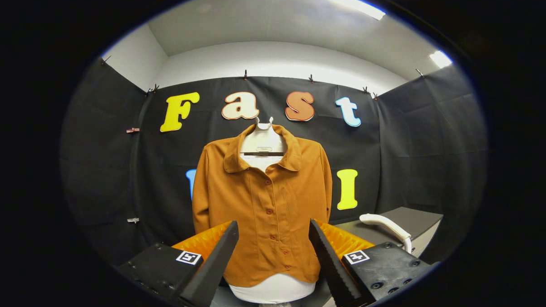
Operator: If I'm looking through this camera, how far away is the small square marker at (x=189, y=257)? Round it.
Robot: 5 cm
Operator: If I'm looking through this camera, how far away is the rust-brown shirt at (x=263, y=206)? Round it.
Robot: 39 cm
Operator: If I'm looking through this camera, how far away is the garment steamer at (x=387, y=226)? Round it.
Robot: 33 cm
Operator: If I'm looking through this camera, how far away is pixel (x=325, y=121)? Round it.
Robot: 98 cm
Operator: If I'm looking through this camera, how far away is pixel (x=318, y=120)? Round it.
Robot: 97 cm
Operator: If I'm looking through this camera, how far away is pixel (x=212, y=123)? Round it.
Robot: 82 cm
